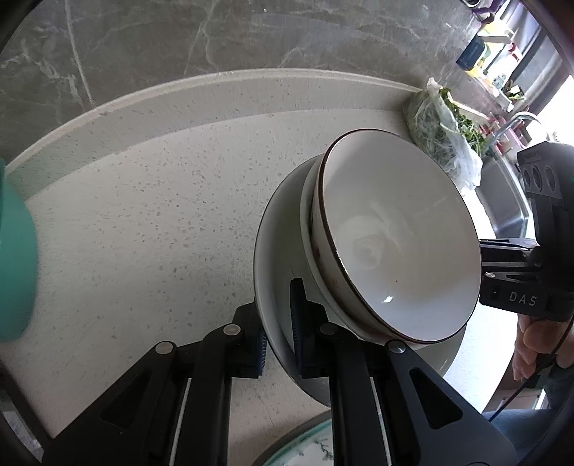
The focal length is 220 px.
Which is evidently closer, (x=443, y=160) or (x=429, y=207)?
(x=429, y=207)

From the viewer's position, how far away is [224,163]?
0.748ft

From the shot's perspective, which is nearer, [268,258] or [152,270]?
[268,258]

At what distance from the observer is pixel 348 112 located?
0.331 metres

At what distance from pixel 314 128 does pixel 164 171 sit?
206mm

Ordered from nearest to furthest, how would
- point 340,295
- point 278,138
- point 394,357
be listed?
point 394,357 < point 340,295 < point 278,138

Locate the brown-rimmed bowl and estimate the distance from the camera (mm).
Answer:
[398, 244], 164 mm

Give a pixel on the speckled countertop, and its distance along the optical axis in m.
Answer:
[143, 214], 0.184 m

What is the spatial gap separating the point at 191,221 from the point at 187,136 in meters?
0.109

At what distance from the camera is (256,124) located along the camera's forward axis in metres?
0.260

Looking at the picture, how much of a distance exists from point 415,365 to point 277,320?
59 mm

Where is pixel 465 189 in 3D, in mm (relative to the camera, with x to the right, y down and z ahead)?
(398, -92, 350)

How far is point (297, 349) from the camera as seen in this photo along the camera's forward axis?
7.8cm

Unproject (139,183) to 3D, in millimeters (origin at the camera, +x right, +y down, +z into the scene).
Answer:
(-148, -50, 193)

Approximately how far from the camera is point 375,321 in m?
0.084

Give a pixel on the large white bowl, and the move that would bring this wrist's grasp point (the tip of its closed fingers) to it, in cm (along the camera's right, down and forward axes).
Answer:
[267, 258], offset (-0.6, -2.3, -3.4)

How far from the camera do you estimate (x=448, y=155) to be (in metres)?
0.323

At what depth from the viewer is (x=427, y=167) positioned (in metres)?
0.150

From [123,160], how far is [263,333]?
9.26 inches

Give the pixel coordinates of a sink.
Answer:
(509, 200)

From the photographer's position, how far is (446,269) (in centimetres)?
13.8

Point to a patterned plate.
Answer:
(305, 447)
